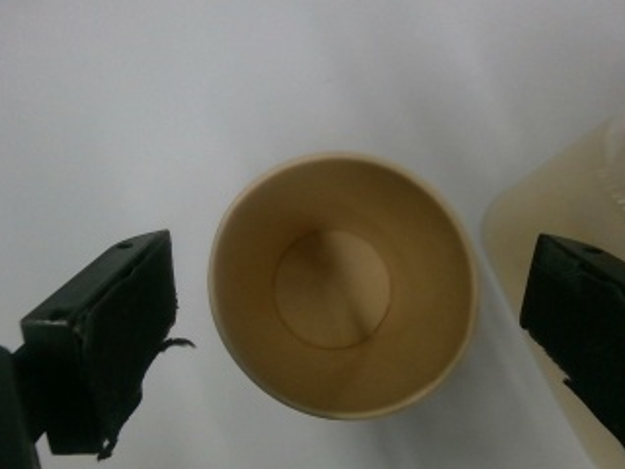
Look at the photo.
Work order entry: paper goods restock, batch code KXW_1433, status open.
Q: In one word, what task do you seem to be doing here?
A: Grasping
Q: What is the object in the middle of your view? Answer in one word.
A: Cup
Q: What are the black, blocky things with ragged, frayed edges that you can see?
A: Your gripper's fingers
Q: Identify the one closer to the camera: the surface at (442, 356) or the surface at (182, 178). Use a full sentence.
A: Of the surface at (182, 178) and the surface at (442, 356), the one nearer the lens is the surface at (442, 356).
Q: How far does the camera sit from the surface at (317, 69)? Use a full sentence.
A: The depth of the surface at (317, 69) is 21.2 centimetres.
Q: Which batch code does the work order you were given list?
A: KXW_1433
